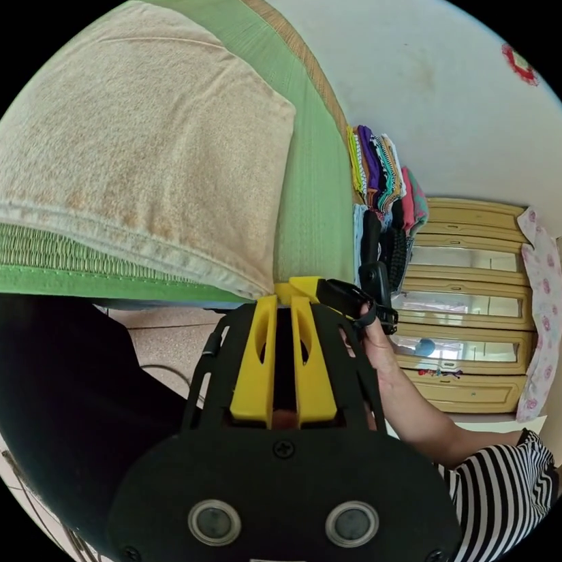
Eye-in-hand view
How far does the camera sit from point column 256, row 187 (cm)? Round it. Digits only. 31
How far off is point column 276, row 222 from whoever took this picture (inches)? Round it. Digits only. 14
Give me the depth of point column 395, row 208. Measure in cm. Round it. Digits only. 131
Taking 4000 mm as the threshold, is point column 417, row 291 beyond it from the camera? No
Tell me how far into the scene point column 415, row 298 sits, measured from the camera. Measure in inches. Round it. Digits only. 70
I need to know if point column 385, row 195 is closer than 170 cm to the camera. Yes
